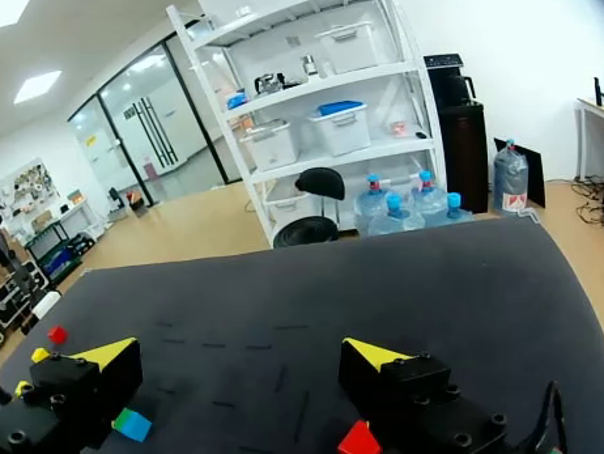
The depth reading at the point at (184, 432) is 22 cm.
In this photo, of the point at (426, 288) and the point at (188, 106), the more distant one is the point at (188, 106).
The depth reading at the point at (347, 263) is 41 cm.
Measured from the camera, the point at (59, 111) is 307 cm away.
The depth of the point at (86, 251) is 316 cm.
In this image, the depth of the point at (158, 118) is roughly 326 cm.
